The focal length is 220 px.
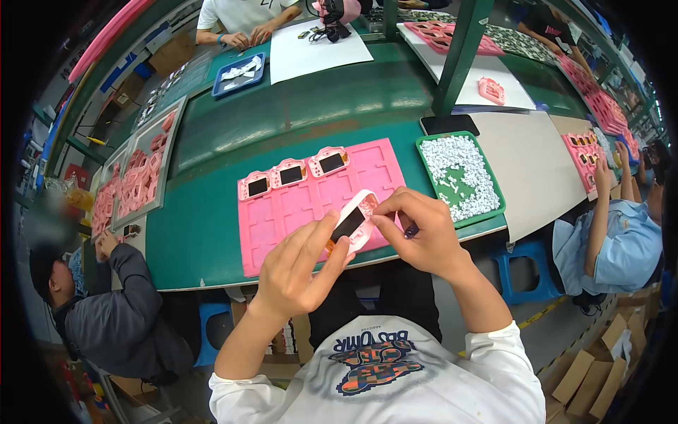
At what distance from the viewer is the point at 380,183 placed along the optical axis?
44.1 cm

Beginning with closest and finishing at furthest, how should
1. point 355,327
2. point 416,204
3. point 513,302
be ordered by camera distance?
point 416,204 → point 355,327 → point 513,302

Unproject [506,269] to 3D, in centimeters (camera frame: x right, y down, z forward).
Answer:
(87.5, 26.9, 93.6)

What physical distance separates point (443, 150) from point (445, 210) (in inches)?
11.17

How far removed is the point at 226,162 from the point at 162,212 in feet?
0.92

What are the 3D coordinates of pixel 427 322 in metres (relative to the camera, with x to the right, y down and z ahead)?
(0.222, 0.279, 0.521)

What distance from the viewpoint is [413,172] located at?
1.460 feet

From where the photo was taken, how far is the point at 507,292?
916mm

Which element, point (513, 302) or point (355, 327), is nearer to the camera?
point (355, 327)

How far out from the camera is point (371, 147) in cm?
46.6

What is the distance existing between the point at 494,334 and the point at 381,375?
0.20 m

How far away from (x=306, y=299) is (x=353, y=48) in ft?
2.64

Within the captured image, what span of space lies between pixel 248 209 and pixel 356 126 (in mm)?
318

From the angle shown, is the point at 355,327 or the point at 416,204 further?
the point at 355,327

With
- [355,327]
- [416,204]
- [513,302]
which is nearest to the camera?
[416,204]

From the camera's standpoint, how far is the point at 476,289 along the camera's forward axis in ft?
0.84

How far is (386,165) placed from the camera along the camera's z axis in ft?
1.48

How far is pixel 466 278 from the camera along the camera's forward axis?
0.819ft

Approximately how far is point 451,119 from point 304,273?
52.0cm

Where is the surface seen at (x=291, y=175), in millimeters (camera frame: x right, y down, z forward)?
(-122, -99, 460)

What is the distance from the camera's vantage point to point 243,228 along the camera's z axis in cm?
44.3

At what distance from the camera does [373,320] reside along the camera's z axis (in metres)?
0.50
